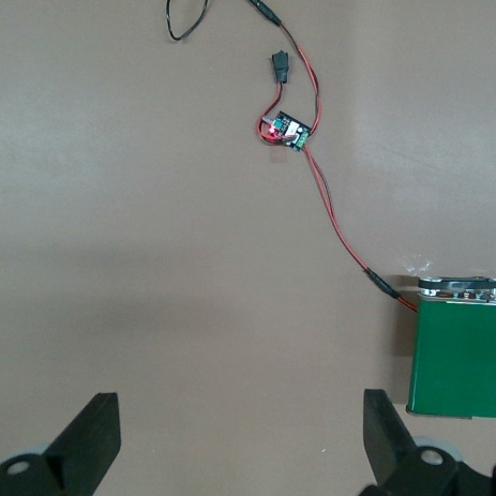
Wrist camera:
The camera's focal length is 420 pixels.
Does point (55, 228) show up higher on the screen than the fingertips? yes
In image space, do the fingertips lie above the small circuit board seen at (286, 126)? no
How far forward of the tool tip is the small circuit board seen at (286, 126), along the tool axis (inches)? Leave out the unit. 15.9
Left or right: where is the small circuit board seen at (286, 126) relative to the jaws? right
